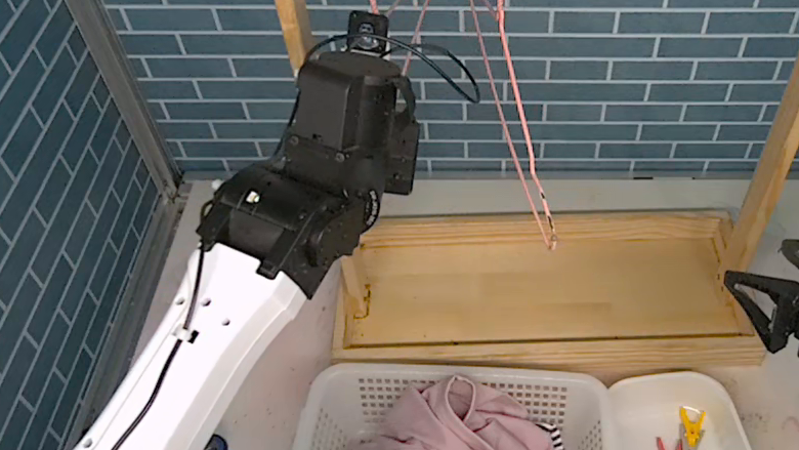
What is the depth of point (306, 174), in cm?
52.3
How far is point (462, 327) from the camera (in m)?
1.062
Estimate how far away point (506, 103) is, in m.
1.160
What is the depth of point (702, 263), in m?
1.135
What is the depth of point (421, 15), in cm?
89.5
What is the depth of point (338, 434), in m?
0.903
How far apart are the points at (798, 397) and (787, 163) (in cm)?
32.9
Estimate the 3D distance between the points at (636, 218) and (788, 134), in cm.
32.1
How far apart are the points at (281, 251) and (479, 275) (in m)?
0.646
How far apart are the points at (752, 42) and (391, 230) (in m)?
0.584
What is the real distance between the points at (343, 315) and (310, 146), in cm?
52.6
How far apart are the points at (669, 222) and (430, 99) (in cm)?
40.8
